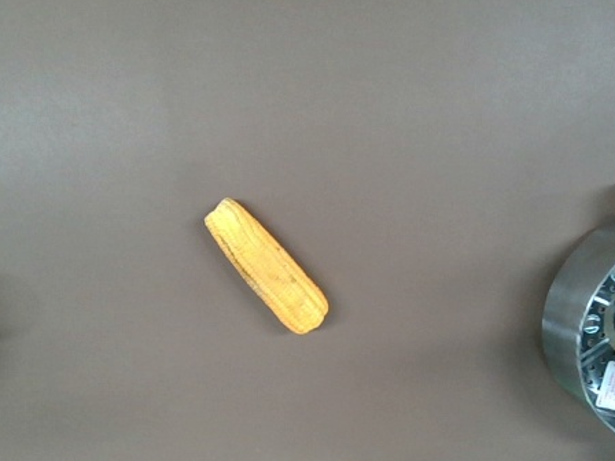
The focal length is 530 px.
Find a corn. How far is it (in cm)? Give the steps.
Pixel: (249, 246)
Opposite edges: (215, 209), (318, 325)
Size in pixels = √((318 - 215)² + (325 - 209)²) = 155 px
Actual size ≈ 15.1 cm
Distance from the camera = focal length · actual size / size in pixels = 530 · 15.1 / 155 = 51.6 cm
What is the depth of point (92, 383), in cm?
58.4
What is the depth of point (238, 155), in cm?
52.8
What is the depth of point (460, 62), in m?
0.505
